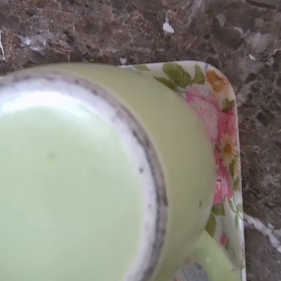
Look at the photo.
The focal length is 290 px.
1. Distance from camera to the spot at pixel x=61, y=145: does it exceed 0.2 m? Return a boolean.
false
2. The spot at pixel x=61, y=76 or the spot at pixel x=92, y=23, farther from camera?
The spot at pixel x=92, y=23 is further.
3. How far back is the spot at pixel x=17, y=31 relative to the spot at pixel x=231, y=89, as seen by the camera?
Roughly 0.03 m farther from the camera.
